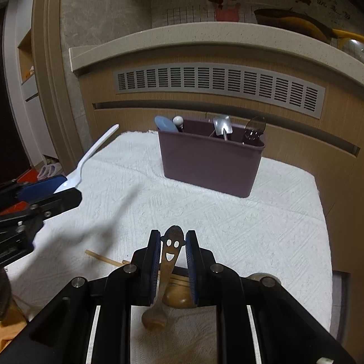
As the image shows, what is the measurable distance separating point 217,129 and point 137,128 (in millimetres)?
318

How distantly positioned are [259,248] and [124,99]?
20.81 inches

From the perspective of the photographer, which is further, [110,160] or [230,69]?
[110,160]

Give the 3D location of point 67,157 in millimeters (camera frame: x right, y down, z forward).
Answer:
(-473, -106, 598)

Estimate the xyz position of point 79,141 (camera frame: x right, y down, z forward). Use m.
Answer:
(-0.410, -0.169, 0.594)

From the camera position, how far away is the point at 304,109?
29.3cm

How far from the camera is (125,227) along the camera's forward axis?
0.251 metres

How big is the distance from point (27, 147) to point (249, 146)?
6.640 feet

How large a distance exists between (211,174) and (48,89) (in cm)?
62.8

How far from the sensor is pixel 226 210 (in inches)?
10.82

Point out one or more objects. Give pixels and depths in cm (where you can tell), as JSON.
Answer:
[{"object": "wooden spoon", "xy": [178, 296], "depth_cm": 16.1}, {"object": "smiley spoon", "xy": [170, 252]}]

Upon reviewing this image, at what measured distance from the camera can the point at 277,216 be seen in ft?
0.844

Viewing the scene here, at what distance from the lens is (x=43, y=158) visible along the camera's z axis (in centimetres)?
142.3

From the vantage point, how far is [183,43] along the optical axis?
1.008 feet

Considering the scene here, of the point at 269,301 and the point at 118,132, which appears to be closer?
the point at 269,301

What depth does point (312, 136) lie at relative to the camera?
1.051 feet

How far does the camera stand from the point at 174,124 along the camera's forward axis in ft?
0.996

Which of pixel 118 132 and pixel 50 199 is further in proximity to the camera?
pixel 118 132
